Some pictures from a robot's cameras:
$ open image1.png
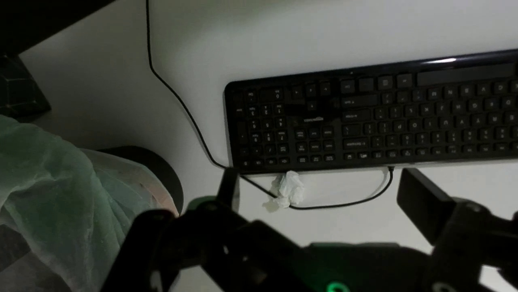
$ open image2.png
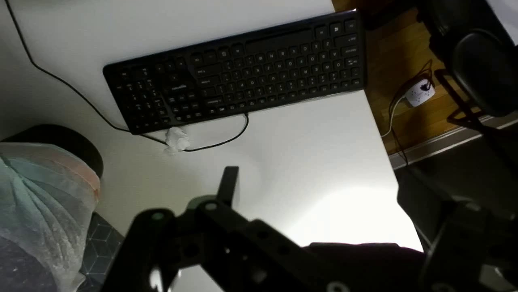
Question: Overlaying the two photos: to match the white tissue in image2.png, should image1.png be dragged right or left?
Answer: Left

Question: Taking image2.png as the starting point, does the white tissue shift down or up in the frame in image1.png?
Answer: Down

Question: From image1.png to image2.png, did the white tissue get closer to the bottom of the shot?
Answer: No

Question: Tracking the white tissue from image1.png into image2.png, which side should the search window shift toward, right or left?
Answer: Left

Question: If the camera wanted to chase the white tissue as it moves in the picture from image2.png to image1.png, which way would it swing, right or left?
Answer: Right

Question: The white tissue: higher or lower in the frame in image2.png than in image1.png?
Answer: Higher

